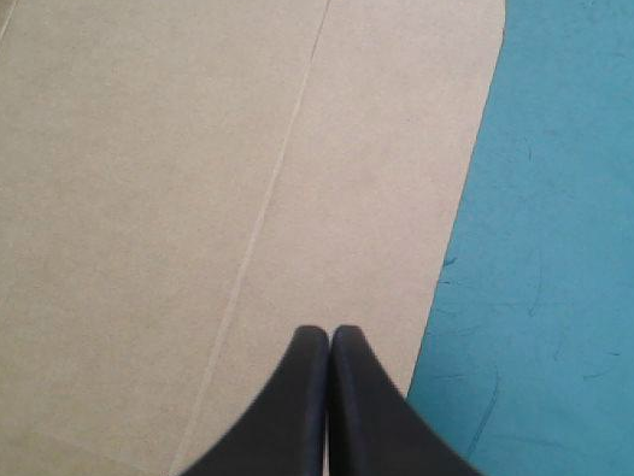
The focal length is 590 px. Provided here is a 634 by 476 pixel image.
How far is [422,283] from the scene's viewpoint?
30.2 cm

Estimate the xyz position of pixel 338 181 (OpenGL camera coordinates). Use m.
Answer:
(0.011, 0.030, -0.318)

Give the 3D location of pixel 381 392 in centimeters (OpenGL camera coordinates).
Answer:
(1.0, -2.4, -9.3)

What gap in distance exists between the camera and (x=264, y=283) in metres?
0.310

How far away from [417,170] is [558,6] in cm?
12.3

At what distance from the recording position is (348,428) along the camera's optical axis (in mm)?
84

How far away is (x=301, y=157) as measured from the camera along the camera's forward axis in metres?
0.323

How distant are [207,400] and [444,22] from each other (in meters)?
0.239

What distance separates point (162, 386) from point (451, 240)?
16.4 cm

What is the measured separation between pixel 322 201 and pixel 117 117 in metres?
0.127

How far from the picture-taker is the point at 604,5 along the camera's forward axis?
0.323 m

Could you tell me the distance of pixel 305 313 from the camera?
30.5cm

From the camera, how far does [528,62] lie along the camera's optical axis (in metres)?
0.322

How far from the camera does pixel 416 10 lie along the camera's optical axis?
33.4 cm

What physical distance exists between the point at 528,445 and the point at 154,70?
0.278 meters

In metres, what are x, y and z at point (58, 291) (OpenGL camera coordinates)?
(-0.137, -0.028, -0.321)

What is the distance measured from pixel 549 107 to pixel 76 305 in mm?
271

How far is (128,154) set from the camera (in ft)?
1.087
